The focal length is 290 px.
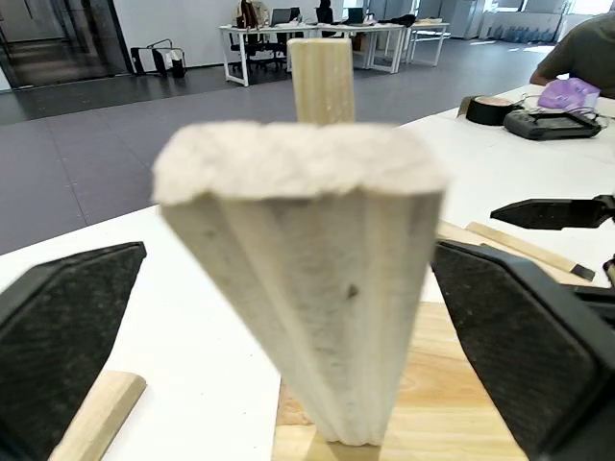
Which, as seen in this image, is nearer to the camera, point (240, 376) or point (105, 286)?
point (105, 286)

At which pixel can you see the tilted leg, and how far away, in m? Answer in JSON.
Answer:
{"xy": [308, 288], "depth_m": 0.063}

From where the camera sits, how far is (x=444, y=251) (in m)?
0.08

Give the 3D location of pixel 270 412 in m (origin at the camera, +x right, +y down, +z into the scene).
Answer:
(-0.026, 0.126, 0.216)

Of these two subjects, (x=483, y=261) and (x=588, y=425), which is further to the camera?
(x=483, y=261)

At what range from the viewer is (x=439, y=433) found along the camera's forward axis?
0.633 ft

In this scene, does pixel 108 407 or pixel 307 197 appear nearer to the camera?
pixel 307 197

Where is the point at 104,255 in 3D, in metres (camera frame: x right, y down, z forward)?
(-0.054, 0.004, 0.078)

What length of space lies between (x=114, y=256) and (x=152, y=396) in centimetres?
19.7

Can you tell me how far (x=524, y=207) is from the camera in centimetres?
25.0

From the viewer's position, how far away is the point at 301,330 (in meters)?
0.07

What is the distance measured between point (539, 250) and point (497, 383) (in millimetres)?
367

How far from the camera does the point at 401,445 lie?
18.9 centimetres

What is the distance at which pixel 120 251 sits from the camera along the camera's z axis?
86 mm

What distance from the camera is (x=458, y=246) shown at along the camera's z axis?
79mm

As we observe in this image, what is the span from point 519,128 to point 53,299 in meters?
0.90

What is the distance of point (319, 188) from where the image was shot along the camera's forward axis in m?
0.06

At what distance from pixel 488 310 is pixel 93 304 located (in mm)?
96
